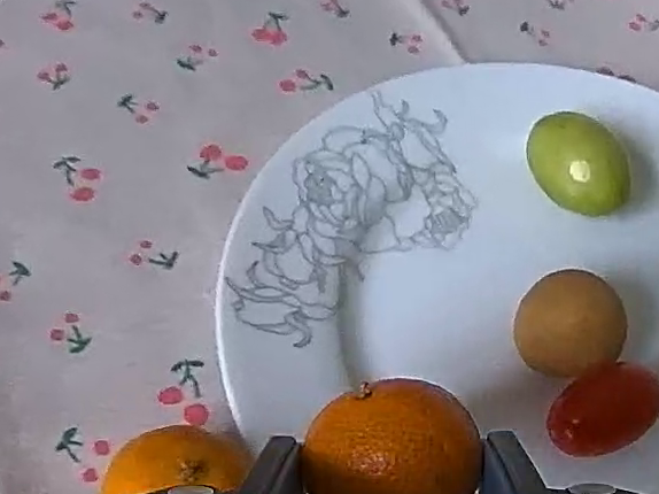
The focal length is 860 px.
In the camera image, which way does the gripper travel when it goes straight from the round brown fruit at x=572, y=317 over to the orange at x=394, y=452: left or right? Format: JSON
Answer: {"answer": "left"}
Laying a cloth over one half of the frame, left or right, which half leaves the round brown fruit at x=572, y=317 covered? Format: JSON
Answer: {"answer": "right"}
